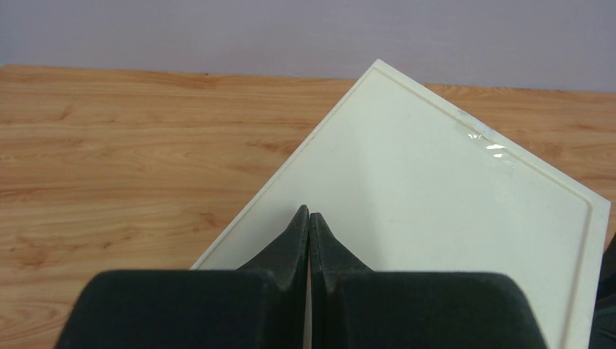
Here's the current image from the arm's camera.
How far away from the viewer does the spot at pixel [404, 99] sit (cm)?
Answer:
20.2 centimeters
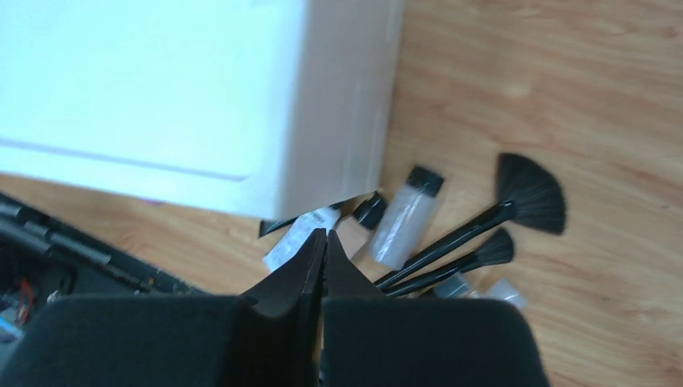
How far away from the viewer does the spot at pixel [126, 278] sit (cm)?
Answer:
40.2 centimeters
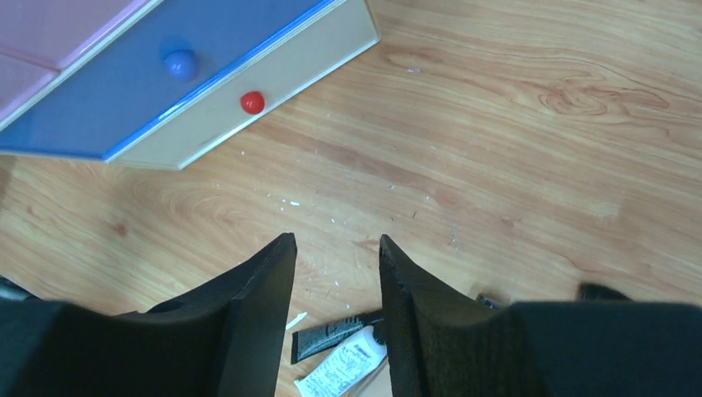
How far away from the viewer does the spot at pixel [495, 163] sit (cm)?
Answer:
27.6 centimeters
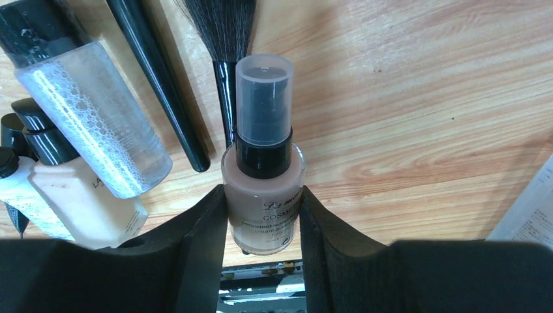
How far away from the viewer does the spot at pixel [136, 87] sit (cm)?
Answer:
14.4 centimeters
